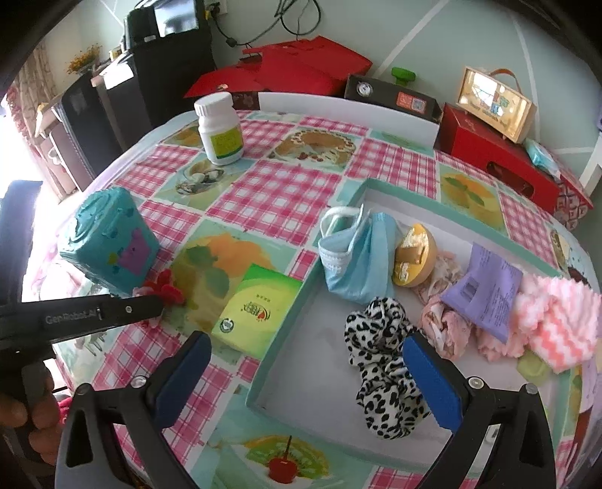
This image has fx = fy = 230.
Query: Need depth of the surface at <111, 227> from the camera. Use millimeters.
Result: Approximately 133 mm.
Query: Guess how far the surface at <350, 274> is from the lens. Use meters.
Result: Roughly 0.16 m from the viewpoint.
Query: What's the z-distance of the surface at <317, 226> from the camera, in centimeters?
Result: 23 cm from the camera.
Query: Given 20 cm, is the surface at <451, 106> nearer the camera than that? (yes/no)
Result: no
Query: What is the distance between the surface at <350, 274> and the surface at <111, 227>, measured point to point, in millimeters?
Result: They're about 191 mm apart.
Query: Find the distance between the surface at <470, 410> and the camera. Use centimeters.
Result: It's 5 cm away.
